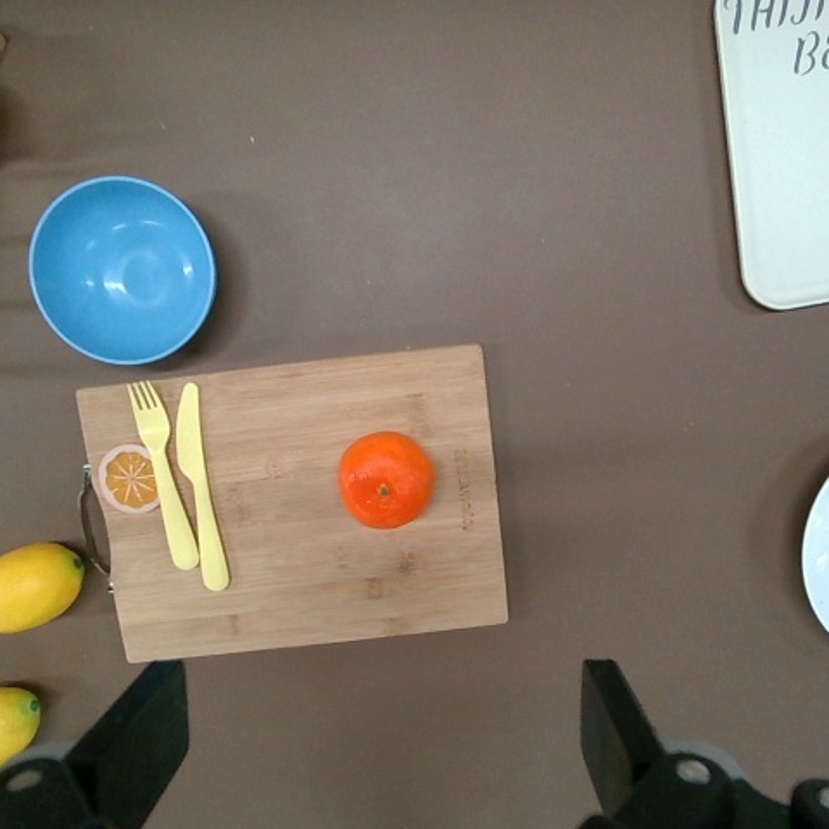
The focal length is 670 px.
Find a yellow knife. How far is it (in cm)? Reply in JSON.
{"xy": [190, 441], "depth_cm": 53.8}
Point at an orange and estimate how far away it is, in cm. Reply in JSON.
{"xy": [386, 474], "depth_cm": 48.9}
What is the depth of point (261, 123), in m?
0.52
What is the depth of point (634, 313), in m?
0.54
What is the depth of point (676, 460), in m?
0.56
